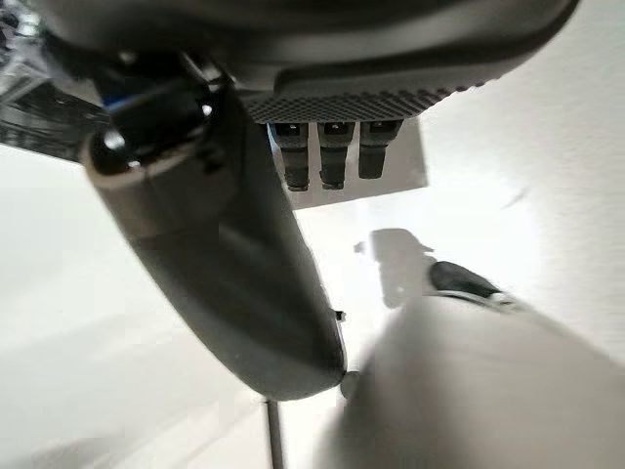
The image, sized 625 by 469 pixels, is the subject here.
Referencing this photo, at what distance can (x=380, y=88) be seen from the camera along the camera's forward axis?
63mm

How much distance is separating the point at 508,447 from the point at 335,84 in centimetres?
14.9

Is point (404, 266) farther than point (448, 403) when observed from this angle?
Yes

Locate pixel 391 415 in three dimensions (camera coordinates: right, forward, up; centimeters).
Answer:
(2.7, 9.9, -5.8)

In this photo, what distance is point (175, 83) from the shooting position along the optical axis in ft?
0.15

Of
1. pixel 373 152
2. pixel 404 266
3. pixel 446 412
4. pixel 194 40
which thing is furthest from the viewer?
pixel 404 266

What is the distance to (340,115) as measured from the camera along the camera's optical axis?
78mm

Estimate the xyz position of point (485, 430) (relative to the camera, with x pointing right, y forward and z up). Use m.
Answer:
(0.060, 0.101, -0.064)

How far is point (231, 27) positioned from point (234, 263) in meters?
0.04

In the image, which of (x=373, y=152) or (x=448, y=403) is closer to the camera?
(x=448, y=403)

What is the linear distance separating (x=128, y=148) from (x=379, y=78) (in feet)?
0.16

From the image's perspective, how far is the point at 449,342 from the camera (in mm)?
142

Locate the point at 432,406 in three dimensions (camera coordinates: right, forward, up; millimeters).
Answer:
(43, 105, -58)

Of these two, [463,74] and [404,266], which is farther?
[404,266]

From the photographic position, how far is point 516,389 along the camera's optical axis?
0.13m

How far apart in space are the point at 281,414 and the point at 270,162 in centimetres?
82.1

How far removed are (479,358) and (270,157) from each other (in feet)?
0.44

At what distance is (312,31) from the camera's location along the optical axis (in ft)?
0.15

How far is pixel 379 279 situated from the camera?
692 mm

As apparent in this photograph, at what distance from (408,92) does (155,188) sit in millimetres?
56

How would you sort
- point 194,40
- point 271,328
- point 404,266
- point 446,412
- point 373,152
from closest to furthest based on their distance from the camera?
1. point 194,40
2. point 271,328
3. point 446,412
4. point 373,152
5. point 404,266

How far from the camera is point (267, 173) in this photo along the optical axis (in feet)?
0.19

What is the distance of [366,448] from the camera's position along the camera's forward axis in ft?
0.29
